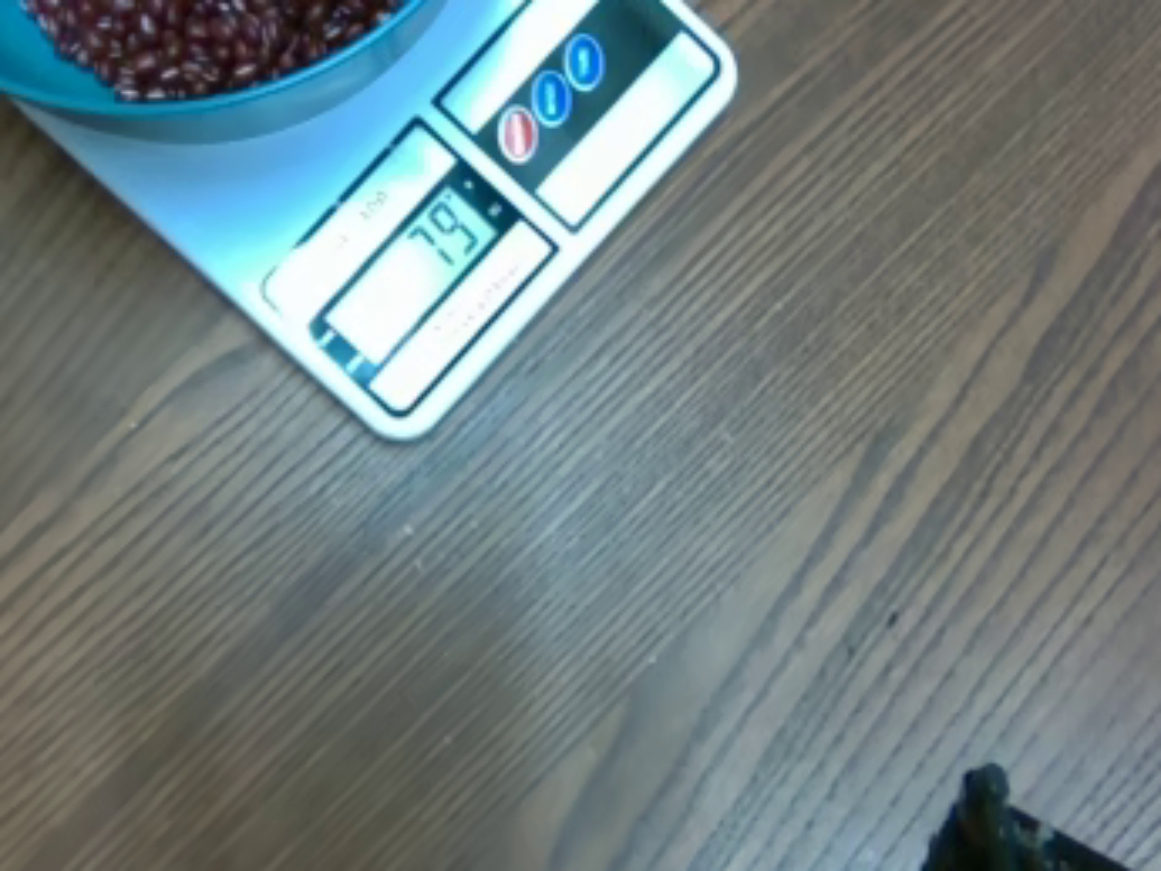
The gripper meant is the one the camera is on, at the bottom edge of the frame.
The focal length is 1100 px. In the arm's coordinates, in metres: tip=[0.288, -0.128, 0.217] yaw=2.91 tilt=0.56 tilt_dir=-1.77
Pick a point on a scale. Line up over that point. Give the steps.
Scale: pixel (392, 226)
Going straight down, the gripper lands at: (437, 658)
Gap right in the image ≈ -0.013 m
Gap up in the image ≈ 0.122 m
Image right, in the arm's axes = (cos(yaw), sin(yaw)) = (cos(2.91), sin(2.91)) = (-0.973, 0.230)
Image up, in the arm's axes = (-sin(yaw), cos(yaw)) = (-0.230, -0.973)
Move = gap right · image right + gap up · image up = -0.013 · (-0.973, 0.230) + 0.122 · (-0.230, -0.973) = (-0.015, -0.122) m
New position = tip + move = (0.288, -0.128) + (-0.015, -0.122) = (0.273, -0.250) m
Distance to move = √((-0.015)² + (-0.122)²) = 0.123 m
Already lined up (within 0.02 m)? 0.123 ≥ 0.02, so no
